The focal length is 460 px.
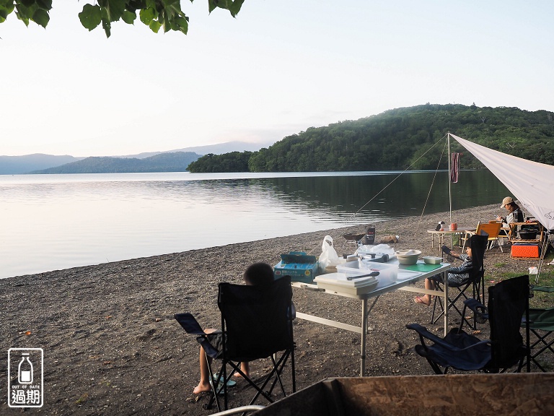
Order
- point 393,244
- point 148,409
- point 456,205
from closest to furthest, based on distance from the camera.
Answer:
point 148,409 < point 393,244 < point 456,205

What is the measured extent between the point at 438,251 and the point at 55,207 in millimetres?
31443

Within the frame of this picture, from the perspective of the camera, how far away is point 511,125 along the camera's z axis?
67.2m

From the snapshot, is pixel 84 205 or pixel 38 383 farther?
pixel 84 205

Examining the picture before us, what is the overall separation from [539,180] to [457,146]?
70.5 metres

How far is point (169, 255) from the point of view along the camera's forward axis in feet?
36.9

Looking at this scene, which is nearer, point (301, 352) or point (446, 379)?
point (446, 379)

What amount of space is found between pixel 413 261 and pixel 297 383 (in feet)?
4.83

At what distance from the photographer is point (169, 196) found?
144 feet

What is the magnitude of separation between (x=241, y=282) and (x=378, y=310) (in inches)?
110

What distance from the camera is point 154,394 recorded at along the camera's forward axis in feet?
11.2

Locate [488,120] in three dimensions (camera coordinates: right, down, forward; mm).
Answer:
(31460, -12916, 68250)

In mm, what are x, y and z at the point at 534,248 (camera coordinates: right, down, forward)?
(4794, 746, 8562)

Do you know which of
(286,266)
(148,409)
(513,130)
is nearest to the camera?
(148,409)

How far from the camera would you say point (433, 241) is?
1072 cm

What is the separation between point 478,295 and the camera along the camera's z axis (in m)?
4.88

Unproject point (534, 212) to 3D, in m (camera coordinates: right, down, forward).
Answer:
(3.76, 0.07, 6.70)

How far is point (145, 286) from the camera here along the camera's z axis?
7531 mm

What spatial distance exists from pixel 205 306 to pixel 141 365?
1991 millimetres

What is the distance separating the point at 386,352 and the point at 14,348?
11.9ft

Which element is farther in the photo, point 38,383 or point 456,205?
point 456,205

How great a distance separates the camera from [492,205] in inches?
927

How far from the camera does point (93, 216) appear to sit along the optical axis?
88.8 feet
